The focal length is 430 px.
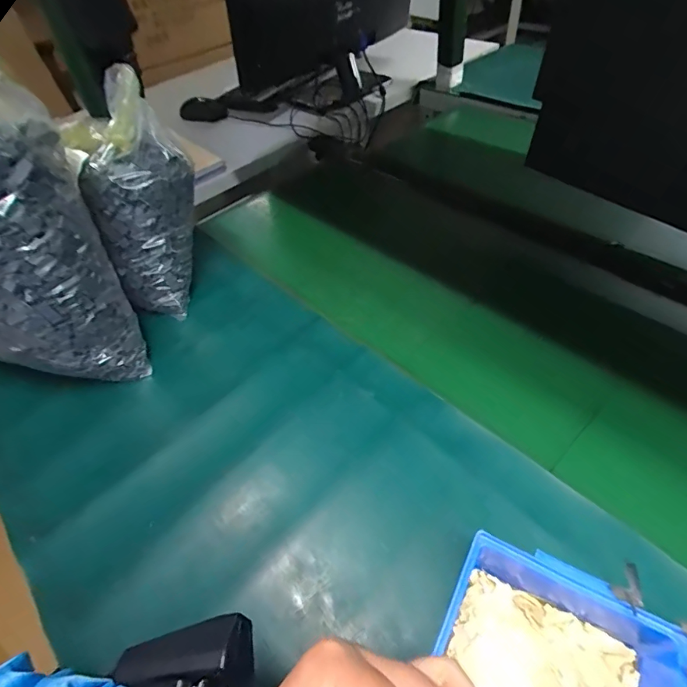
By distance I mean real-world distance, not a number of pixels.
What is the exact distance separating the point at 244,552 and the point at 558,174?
534 mm

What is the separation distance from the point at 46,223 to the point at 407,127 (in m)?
0.892

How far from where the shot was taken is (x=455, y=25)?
873mm

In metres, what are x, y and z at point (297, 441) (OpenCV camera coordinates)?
(-0.043, 0.092, 0.402)

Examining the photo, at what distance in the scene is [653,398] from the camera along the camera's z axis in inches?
22.27

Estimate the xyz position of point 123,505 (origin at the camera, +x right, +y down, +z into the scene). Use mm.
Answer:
(-195, 144, 379)

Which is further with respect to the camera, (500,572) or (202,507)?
(202,507)

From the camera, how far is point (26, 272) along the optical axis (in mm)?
366

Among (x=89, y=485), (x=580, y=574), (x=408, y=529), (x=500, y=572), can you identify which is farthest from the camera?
(x=89, y=485)

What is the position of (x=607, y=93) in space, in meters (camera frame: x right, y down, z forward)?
(0.277, -0.262, 0.449)

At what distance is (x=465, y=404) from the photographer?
57.5 cm

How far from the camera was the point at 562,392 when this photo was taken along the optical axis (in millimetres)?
597

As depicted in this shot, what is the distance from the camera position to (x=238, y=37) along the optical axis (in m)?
0.781

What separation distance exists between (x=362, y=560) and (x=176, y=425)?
22.7cm

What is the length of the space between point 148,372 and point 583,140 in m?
0.547

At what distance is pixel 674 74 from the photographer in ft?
1.318

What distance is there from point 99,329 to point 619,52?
1.923ft

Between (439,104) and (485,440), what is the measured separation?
0.946 metres

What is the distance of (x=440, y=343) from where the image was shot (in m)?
0.557

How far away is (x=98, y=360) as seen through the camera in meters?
0.435

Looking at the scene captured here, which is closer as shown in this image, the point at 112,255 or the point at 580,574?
the point at 580,574

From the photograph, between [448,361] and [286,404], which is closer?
[286,404]

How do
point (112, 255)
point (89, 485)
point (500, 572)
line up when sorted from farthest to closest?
1. point (112, 255)
2. point (89, 485)
3. point (500, 572)
